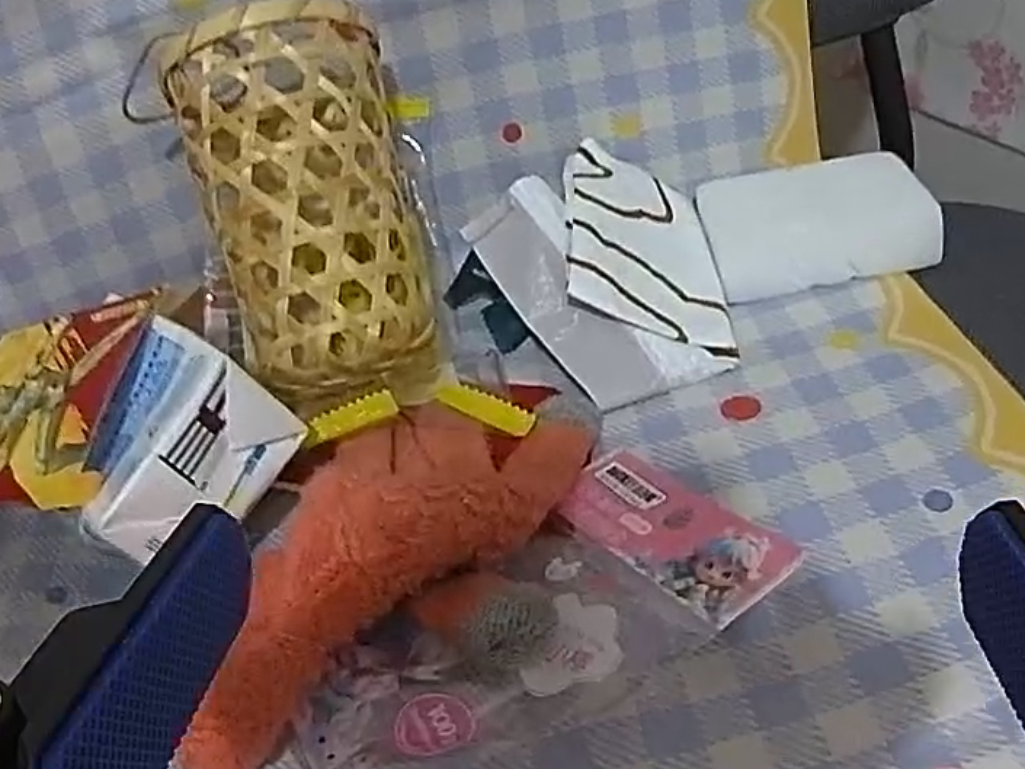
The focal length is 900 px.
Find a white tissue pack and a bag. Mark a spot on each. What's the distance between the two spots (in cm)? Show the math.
White tissue pack: at (817, 224), depth ≈ 38.7 cm
Bag: at (10, 419), depth ≈ 27.0 cm
Gap in the image plane ≈ 31.7 cm
Depth gap = 38.7 - 27.0 = 11.7 cm
Straight-line distance = √(gap in the image plane² + depth gap²) = √(31.7² + 11.7²) = 33.8 cm
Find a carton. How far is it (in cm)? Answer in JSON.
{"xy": [185, 433], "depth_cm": 22.8}
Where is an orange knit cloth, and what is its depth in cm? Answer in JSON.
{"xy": [402, 535], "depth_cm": 22.7}
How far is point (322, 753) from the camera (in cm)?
19.4
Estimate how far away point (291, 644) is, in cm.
19.6
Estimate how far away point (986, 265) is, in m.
0.374
